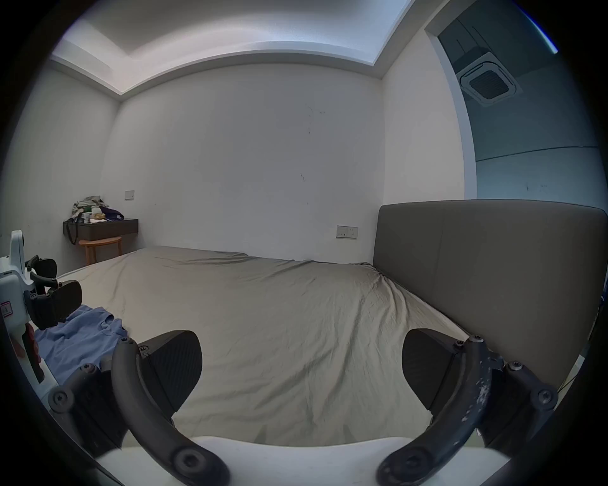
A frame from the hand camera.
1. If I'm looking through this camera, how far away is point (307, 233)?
About 140.5 cm
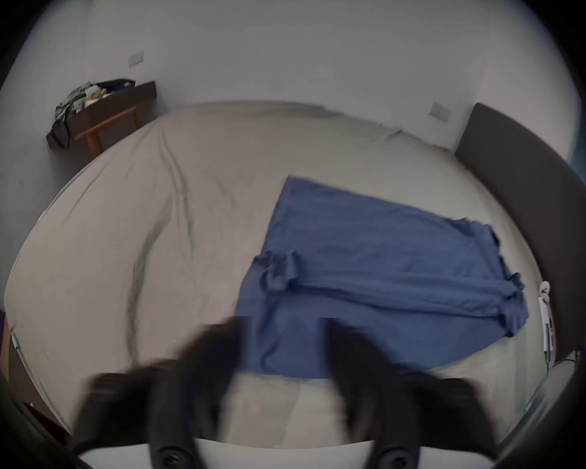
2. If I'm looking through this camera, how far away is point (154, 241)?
About 23.5 cm
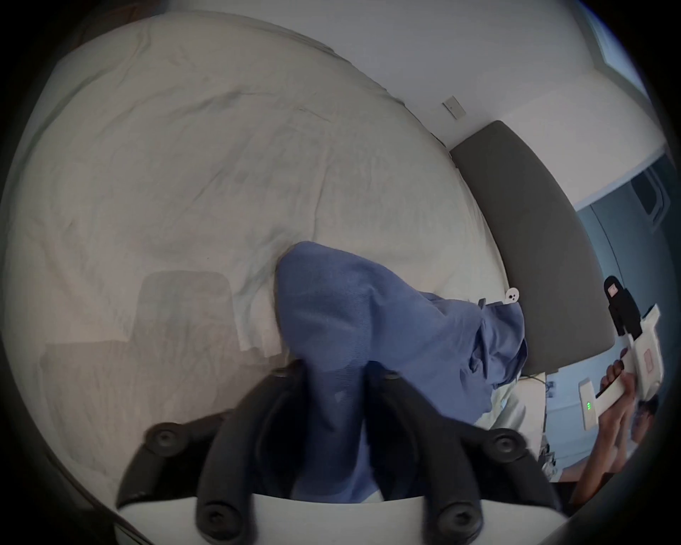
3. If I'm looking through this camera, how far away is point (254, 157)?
About 12.7 cm
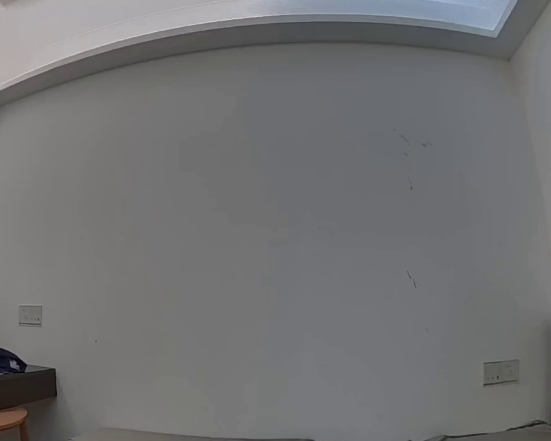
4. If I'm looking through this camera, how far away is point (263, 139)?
About 158.6 cm
